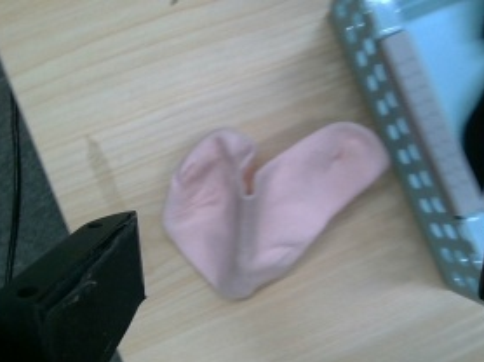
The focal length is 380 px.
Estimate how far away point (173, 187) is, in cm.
22.5
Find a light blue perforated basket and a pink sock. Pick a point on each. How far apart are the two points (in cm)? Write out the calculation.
Light blue perforated basket: pixel (422, 73), depth ≈ 15.0 cm
Pink sock: pixel (242, 232), depth ≈ 22.7 cm
Offset in the image plane ≈ 10.4 cm
Depth offset = 22.7 − 15.0 = 7.7 cm
Distance = √(offset in the image plane² + depth offset²) = √(10.4² + 7.7²) = 12.9 cm
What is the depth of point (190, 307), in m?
0.22
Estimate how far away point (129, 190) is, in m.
0.22
